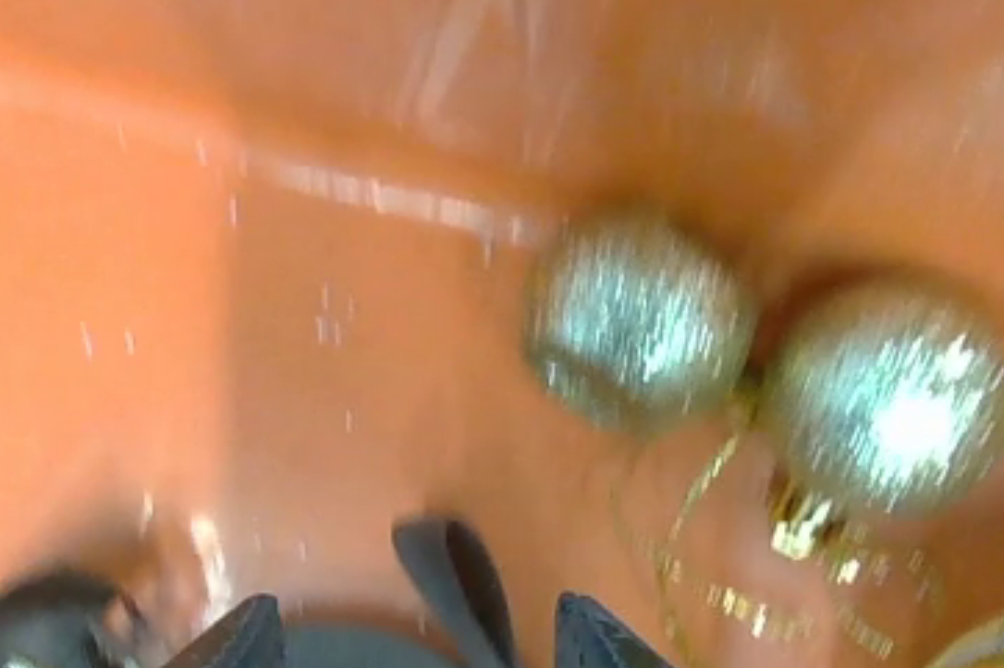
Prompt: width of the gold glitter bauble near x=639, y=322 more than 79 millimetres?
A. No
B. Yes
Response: A

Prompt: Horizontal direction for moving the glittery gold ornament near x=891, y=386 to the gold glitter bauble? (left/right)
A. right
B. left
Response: B

